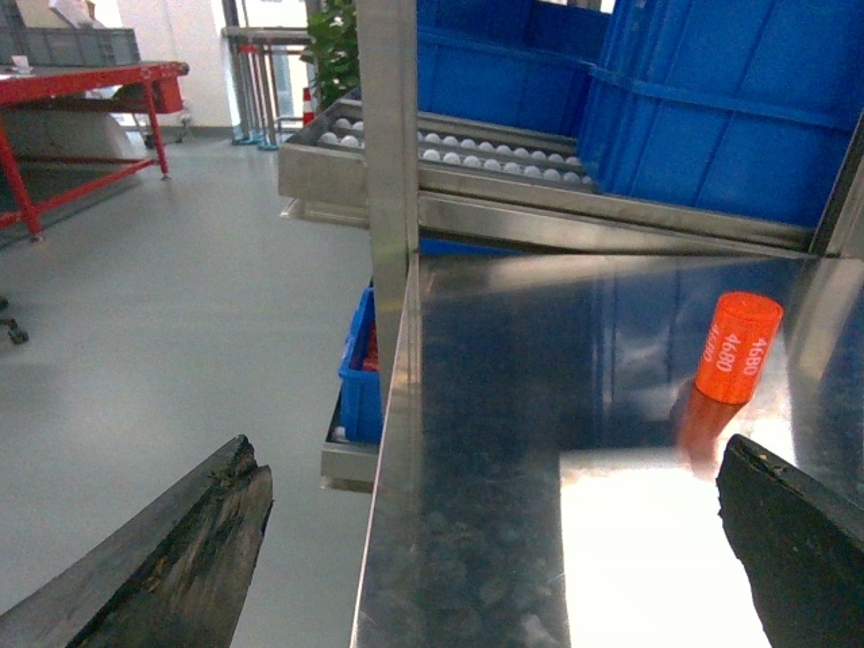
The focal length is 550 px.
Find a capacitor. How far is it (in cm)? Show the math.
Position in the image: (737, 346)
Endpoints: (719, 401), (755, 293)
Apparent size = √((755 − 719)² + (401 − 293)²) = 114 px
True size ≈ 9.4 cm
Depth = focal length × true size ÷ apparent size = 550 × 9.4 ÷ 114 = 45.4 cm
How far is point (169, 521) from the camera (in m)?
0.074
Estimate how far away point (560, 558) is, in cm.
33.2
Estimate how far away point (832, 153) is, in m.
0.756
